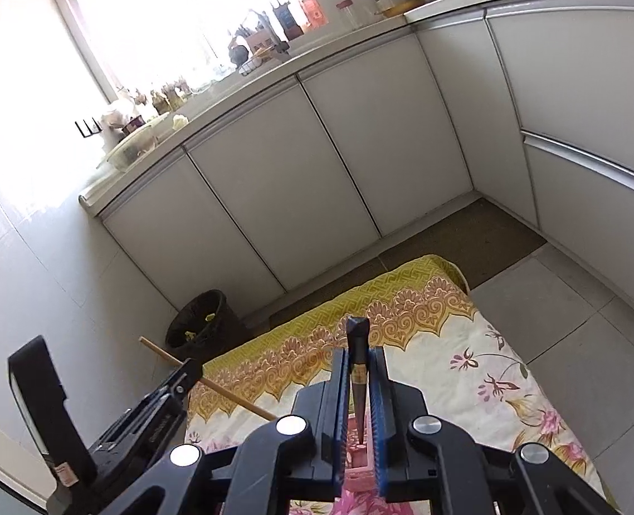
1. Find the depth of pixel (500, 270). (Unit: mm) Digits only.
945
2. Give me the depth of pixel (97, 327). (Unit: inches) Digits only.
31.7
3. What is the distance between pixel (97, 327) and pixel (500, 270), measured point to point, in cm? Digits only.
119.6
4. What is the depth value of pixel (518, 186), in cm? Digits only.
86.4
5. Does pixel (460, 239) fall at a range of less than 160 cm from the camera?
Yep.
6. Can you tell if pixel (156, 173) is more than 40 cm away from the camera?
Yep.
